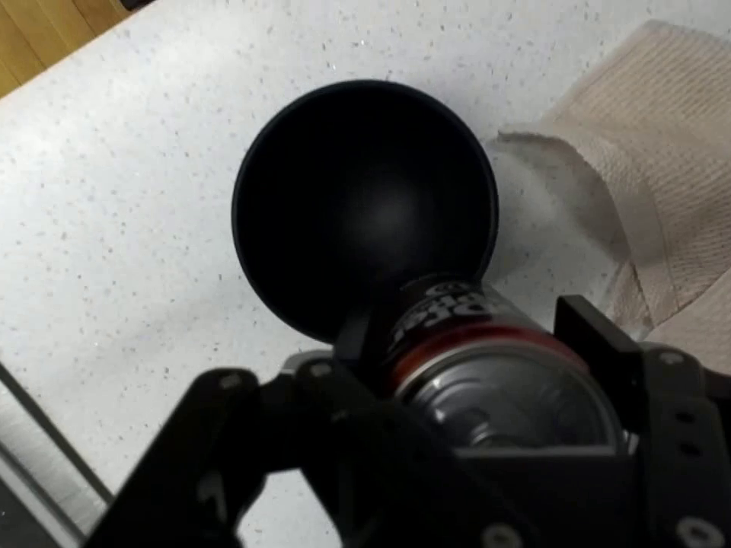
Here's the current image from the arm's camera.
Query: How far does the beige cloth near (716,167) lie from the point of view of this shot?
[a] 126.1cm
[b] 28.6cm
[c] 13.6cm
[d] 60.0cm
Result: [b]
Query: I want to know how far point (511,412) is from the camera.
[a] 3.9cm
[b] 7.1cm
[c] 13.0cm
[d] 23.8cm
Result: [c]
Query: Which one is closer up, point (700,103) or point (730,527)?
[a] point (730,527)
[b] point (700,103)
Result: [a]
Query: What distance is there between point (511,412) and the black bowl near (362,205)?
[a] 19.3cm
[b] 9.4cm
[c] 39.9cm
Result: [a]
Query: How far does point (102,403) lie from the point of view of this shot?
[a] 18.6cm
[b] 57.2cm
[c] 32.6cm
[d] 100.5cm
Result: [c]
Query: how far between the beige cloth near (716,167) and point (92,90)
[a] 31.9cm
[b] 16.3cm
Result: [a]
